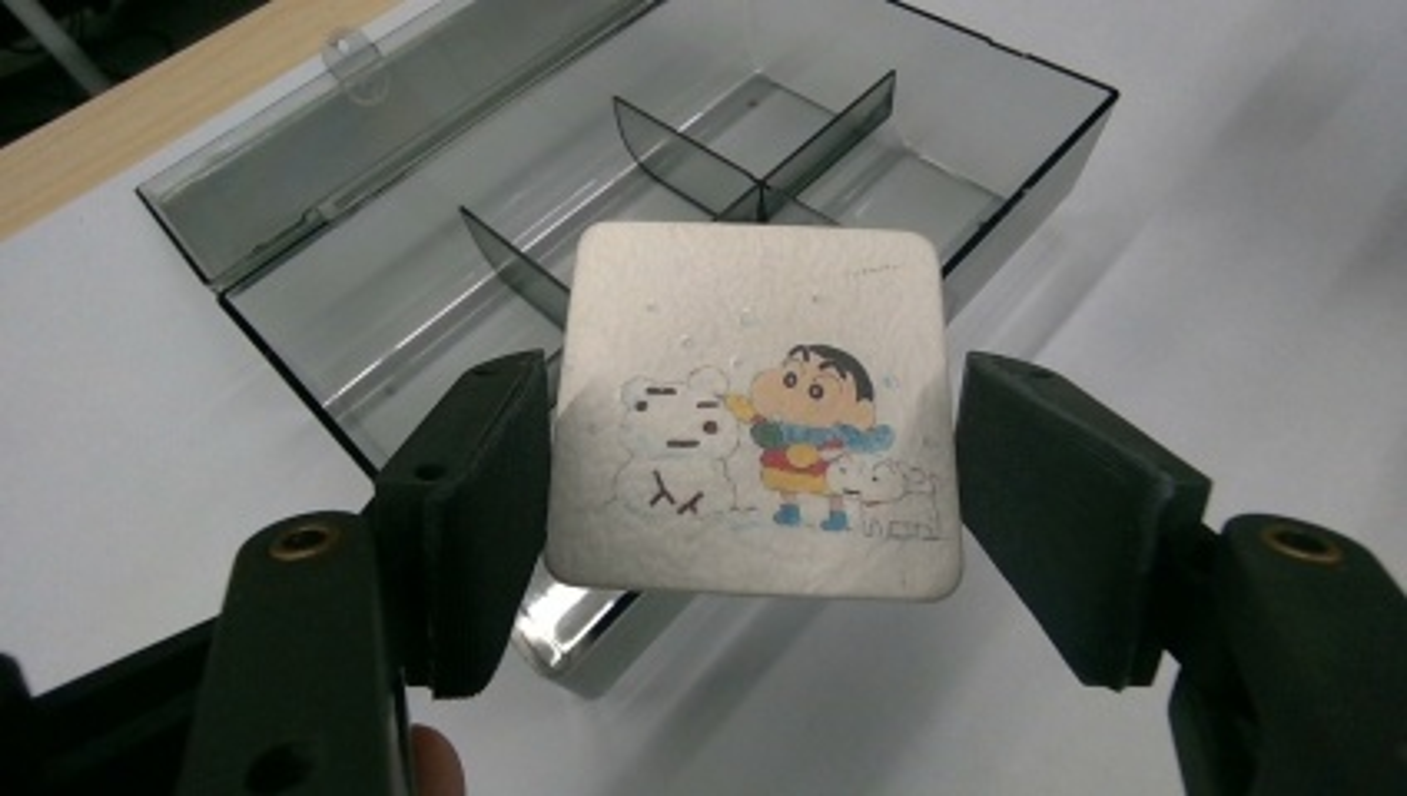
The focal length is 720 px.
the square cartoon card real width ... 5.2 centimetres
